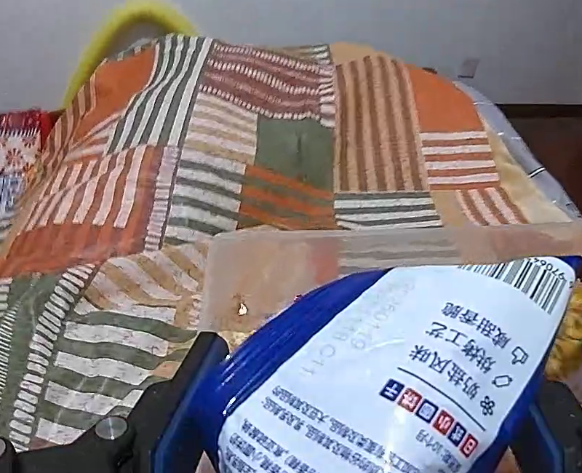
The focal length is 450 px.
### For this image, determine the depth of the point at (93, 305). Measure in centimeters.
29.5 cm or so.

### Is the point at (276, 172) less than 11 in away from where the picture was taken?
Nope.

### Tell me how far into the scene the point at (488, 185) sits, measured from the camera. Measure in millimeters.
Roughly 546 mm.

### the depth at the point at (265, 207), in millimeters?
About 505 mm.

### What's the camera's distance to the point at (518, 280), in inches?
The depth is 3.6 in.

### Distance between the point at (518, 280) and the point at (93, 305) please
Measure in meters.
roughly 0.283 m

